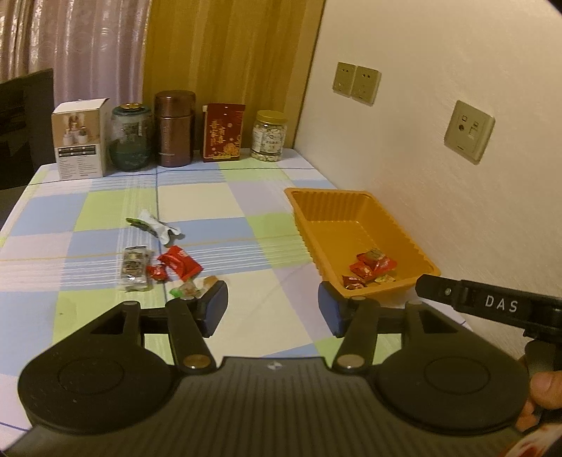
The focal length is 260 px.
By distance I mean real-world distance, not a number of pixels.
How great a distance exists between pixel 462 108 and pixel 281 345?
481 millimetres

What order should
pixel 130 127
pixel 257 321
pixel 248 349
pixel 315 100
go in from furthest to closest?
1. pixel 315 100
2. pixel 130 127
3. pixel 257 321
4. pixel 248 349

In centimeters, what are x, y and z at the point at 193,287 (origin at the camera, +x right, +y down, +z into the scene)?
(-11.2, 9.0, 34.8)

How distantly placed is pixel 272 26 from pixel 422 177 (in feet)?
1.91

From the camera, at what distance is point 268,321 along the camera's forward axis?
33.9cm

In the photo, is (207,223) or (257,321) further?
(207,223)

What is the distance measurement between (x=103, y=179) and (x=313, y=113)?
2.080ft

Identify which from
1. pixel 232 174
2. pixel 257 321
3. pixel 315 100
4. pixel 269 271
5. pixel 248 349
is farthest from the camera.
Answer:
pixel 315 100

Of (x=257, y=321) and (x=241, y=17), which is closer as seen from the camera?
(x=257, y=321)

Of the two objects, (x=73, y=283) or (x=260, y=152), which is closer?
(x=73, y=283)

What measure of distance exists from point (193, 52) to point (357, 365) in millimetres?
755

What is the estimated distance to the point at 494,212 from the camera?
0.32 metres

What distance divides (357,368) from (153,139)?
2.316 ft

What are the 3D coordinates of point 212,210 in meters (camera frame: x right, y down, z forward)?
(-0.125, -0.026, 0.529)

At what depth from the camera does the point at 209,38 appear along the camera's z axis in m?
0.57

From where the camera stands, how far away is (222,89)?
67.7 centimetres

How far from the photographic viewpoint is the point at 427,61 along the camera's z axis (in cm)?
38.0

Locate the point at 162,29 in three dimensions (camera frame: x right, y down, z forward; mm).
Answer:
(-290, -504, 500)

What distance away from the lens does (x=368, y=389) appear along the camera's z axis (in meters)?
0.05

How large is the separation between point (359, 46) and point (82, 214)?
755 millimetres

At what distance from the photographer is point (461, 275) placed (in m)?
0.39

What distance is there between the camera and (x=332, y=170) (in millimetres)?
718

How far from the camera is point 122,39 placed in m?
0.97
